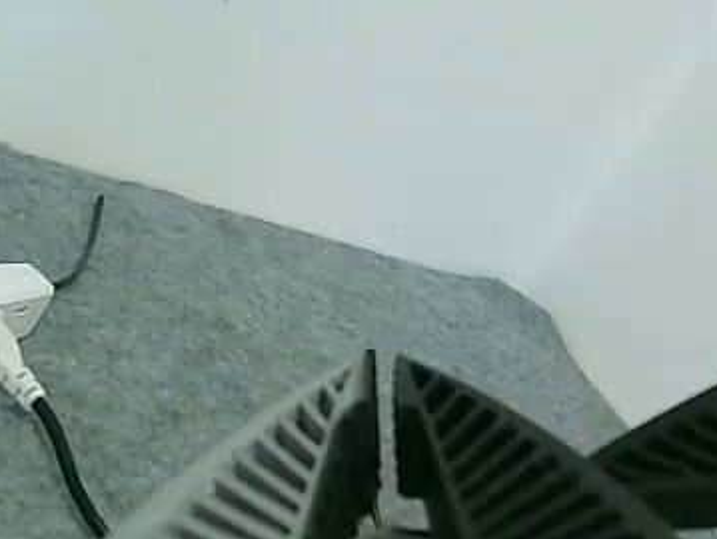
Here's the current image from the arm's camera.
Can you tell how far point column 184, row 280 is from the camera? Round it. 48 cm from the camera.
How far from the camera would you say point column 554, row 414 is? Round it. Point column 554, row 414 sits about 62 cm away.
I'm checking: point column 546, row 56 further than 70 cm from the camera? no
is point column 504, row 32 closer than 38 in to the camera yes
